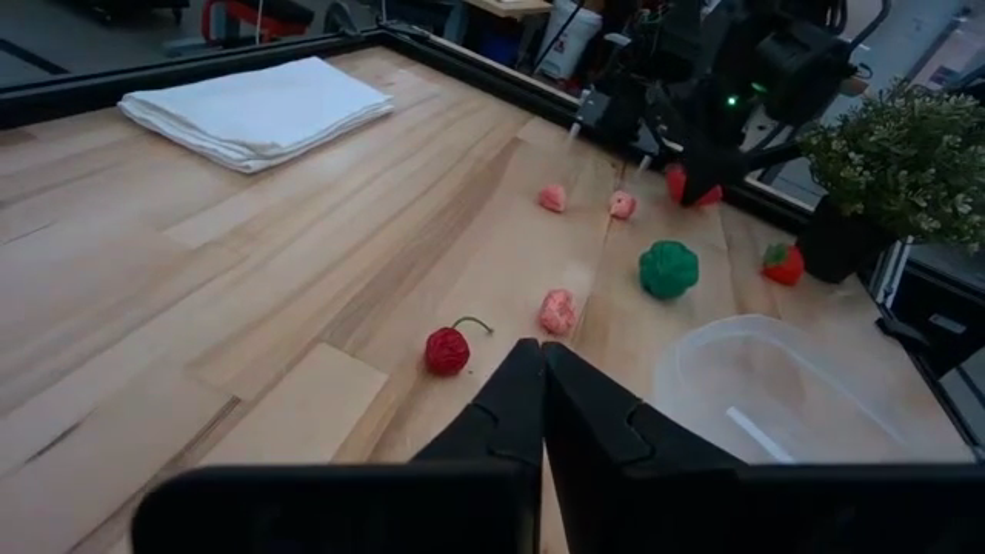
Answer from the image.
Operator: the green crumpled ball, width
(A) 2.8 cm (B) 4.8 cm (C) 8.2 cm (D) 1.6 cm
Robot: B
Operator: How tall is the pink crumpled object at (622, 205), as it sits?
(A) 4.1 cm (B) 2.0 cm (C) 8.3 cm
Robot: B
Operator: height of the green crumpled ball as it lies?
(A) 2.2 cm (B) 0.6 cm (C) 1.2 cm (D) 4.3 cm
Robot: D
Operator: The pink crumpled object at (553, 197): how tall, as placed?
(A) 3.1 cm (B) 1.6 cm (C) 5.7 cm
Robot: B
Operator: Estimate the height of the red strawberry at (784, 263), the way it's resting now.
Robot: 3.1 cm.
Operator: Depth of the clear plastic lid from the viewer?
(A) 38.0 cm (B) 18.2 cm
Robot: A
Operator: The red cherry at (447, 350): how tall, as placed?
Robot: 1.7 cm.
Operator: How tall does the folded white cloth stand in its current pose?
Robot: 1.6 cm.
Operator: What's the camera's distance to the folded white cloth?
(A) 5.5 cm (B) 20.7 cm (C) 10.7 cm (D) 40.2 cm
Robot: D
